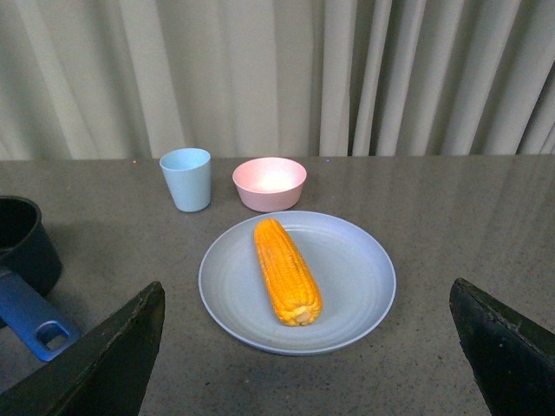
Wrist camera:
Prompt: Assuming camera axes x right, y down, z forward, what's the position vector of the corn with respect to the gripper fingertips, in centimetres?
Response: (0.8, 5.9, 24.9)

